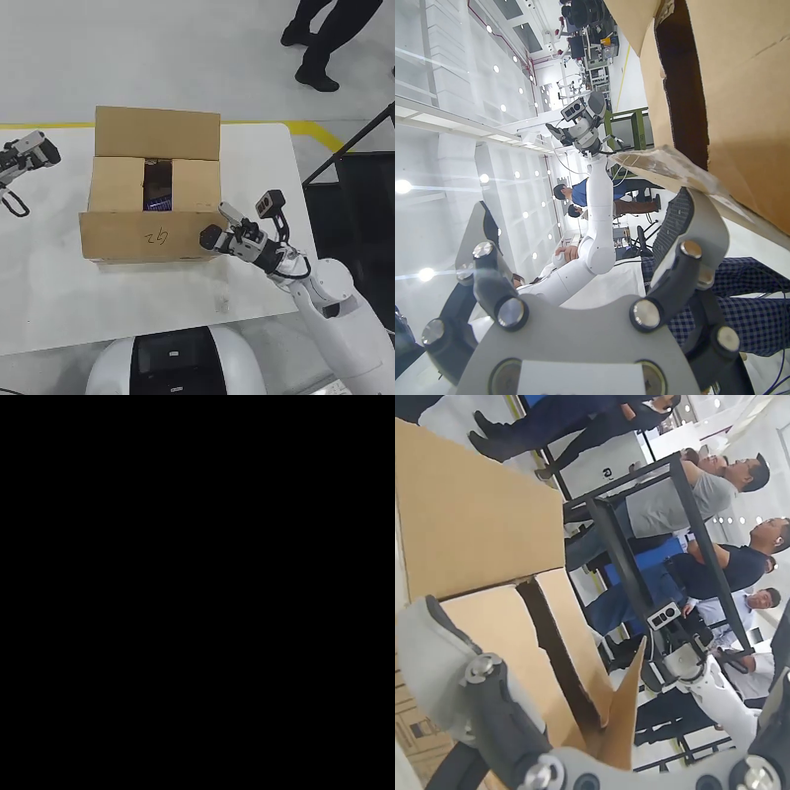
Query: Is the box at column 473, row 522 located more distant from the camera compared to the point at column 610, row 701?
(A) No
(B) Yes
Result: (A) No
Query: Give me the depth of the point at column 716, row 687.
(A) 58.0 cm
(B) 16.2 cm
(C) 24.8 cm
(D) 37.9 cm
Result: (A) 58.0 cm
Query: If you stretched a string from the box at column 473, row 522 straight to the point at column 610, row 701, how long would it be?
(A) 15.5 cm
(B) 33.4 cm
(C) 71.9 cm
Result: (B) 33.4 cm
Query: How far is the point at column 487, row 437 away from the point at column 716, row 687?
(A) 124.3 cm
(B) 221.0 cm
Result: (B) 221.0 cm
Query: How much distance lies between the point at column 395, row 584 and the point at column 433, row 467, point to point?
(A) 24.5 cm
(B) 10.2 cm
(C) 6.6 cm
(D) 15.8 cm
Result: (A) 24.5 cm
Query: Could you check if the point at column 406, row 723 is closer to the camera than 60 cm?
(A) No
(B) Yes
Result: (B) Yes
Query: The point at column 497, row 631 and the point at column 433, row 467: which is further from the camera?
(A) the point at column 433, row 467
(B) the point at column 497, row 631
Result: (B) the point at column 497, row 631
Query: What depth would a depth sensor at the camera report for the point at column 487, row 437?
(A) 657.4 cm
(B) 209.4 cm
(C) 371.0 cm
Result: (B) 209.4 cm
